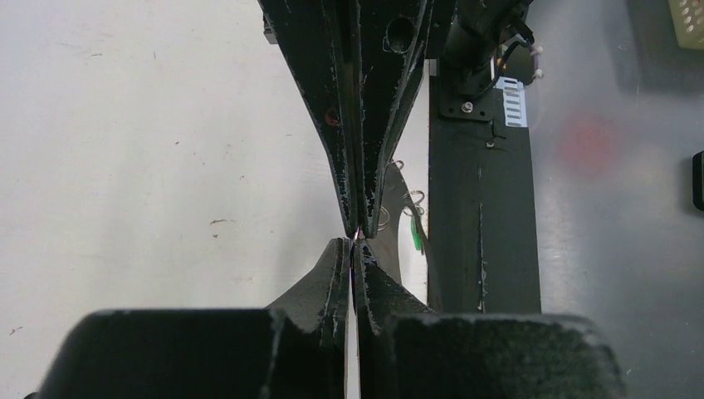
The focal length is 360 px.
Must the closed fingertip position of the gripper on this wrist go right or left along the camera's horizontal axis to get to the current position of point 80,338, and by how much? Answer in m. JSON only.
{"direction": "left", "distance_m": 0.024}

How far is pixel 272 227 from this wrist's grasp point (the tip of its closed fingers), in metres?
0.264

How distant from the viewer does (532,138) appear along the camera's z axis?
46.0 cm

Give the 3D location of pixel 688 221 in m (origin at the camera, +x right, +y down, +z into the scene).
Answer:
(0.415, 0.024, 0.445)

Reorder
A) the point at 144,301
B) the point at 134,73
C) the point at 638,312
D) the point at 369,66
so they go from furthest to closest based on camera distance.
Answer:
the point at 134,73
the point at 638,312
the point at 144,301
the point at 369,66

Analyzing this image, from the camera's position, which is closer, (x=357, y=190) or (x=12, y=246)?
(x=357, y=190)

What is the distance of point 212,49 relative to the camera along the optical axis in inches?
17.88

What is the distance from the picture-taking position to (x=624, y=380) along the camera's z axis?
1.255 feet

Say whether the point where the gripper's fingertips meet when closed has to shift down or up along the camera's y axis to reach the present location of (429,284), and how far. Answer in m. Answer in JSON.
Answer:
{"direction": "down", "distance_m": 0.071}

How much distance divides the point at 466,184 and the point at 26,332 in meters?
0.483

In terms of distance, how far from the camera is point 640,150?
1.542 feet

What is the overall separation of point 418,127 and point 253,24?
0.255 metres

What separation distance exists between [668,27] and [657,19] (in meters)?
0.020

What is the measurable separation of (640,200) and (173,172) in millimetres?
567

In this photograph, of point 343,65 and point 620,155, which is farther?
point 620,155

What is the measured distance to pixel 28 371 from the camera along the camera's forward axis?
33.7 cm

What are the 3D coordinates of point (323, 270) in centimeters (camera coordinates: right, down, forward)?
(-1.0, 2.0, 10.5)

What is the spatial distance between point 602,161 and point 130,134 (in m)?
0.581

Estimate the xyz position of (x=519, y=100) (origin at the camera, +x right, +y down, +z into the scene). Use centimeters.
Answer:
(21.3, -13.3, 47.1)

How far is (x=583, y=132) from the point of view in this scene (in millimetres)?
469

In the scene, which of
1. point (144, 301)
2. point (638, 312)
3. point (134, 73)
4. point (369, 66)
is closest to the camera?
point (369, 66)

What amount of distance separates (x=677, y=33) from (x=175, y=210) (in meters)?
0.732

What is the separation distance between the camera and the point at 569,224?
43.0cm

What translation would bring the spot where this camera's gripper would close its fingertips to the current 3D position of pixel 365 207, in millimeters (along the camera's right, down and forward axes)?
(5, -17, -15)

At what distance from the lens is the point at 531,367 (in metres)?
0.031

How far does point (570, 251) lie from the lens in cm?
42.0

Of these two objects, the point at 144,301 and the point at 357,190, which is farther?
the point at 144,301
